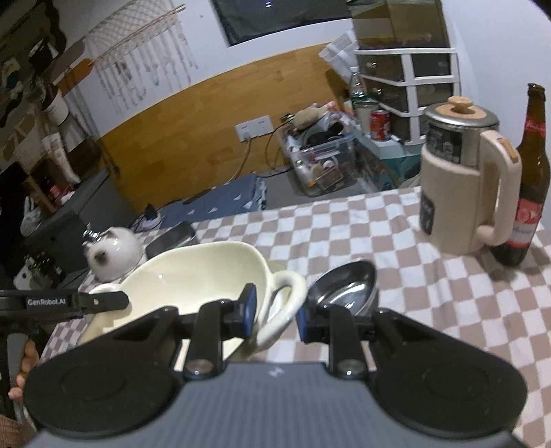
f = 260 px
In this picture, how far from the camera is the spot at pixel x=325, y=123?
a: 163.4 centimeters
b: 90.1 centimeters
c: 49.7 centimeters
b
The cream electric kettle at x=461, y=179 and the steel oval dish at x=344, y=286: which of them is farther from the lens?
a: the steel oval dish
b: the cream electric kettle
a
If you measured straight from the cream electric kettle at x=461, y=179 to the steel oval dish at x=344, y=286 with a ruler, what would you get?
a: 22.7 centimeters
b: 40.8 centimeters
a
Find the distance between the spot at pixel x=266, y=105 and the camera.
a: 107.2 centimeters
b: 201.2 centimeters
a
